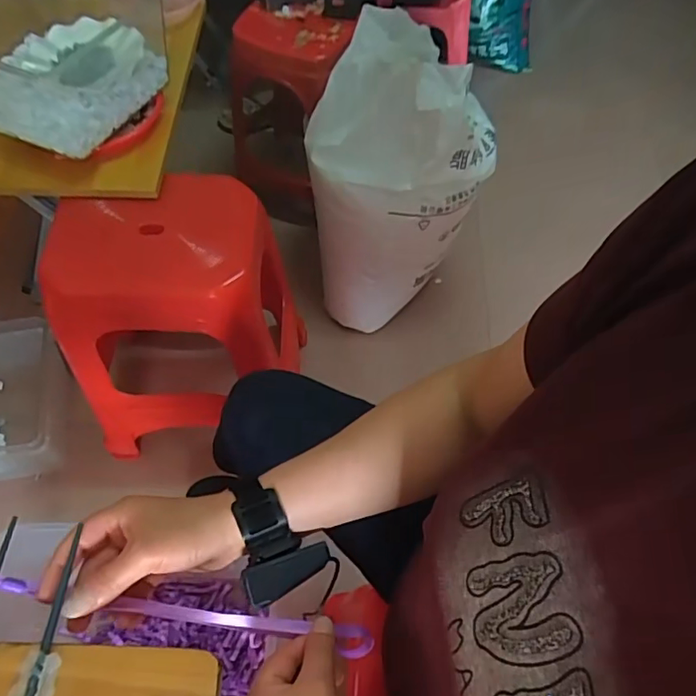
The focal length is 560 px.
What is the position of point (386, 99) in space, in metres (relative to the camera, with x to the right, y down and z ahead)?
(0.069, -0.425, 1.022)

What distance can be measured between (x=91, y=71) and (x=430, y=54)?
63.8 cm

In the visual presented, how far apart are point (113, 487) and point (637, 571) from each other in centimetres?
120.2

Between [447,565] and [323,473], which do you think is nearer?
[447,565]

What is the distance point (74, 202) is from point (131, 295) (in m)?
0.204

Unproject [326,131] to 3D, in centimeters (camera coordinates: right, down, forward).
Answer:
(-3.9, -41.7, 115.1)

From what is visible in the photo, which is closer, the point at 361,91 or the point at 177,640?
the point at 177,640

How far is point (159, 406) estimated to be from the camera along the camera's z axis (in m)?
1.067

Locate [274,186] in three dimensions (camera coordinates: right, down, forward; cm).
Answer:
(-19.0, -41.4, 153.2)

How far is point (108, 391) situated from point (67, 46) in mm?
599

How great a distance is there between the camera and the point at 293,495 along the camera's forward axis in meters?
0.419

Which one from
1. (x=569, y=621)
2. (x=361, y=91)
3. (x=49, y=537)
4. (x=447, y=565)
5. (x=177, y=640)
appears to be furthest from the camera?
(x=361, y=91)

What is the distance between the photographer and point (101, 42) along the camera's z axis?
99.3 centimetres

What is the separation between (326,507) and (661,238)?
0.296 m

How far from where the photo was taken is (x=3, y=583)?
37.7 centimetres

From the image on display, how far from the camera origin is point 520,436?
0.265 m

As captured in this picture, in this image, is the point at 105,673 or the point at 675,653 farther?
the point at 105,673

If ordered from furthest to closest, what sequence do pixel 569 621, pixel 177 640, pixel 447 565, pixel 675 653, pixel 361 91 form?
pixel 361 91 > pixel 177 640 > pixel 447 565 > pixel 569 621 > pixel 675 653

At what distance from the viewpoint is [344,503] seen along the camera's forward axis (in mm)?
429

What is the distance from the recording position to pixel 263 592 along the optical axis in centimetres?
40.6

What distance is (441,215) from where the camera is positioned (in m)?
1.181

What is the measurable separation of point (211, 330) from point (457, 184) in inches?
22.25

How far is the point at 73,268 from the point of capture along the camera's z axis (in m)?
0.855
